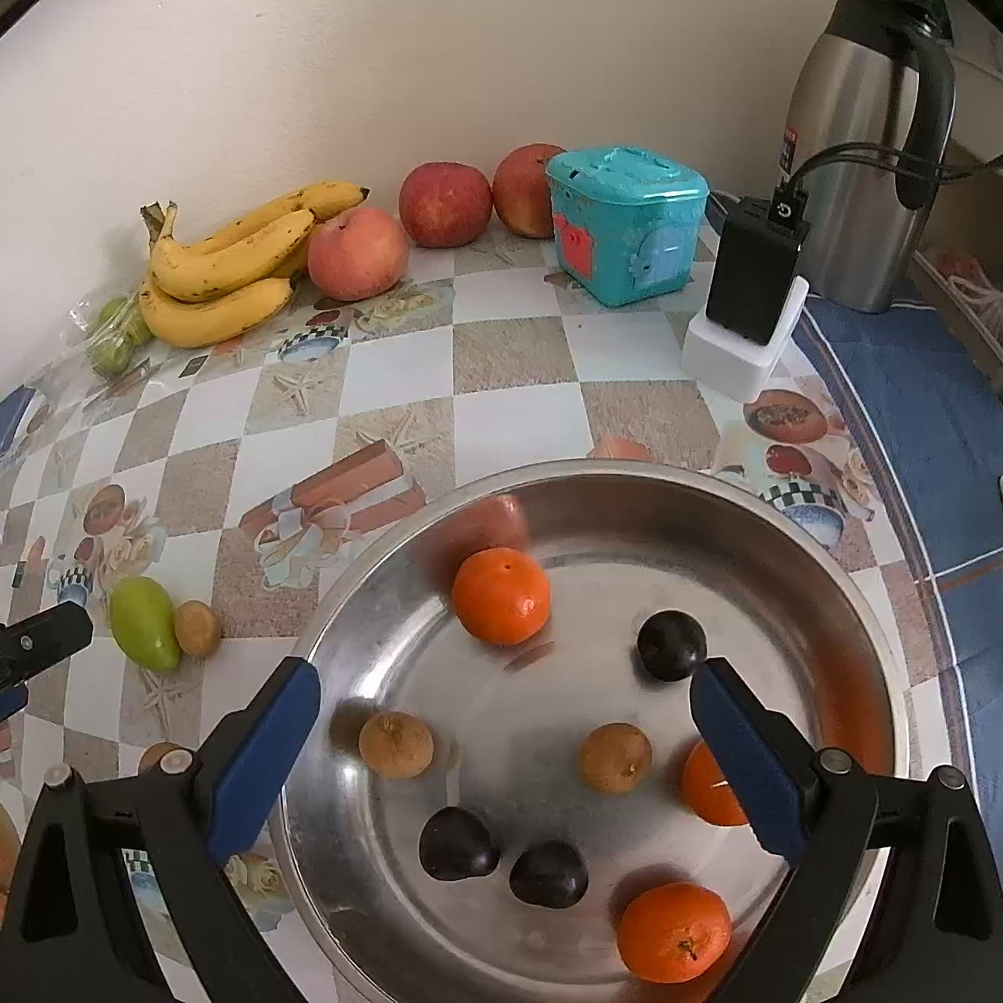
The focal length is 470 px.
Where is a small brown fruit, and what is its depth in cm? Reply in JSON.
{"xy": [612, 761], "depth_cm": 13.9}
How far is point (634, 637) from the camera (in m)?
0.178
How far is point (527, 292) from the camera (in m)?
0.280
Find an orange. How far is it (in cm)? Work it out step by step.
Pixel: (501, 590)
Edges: (451, 596), (549, 596)
Apparent size = 549 − 451 = 98 px
Physical size ≈ 3.5 cm
Distance from the camera = focal length × physical size ÷ apparent size = 470 × 3.5 ÷ 98 = 16.8 cm
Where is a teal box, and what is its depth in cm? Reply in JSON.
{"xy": [626, 207], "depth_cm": 19.9}
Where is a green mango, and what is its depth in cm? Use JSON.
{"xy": [141, 611], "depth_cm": 17.7}
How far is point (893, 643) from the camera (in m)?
0.157
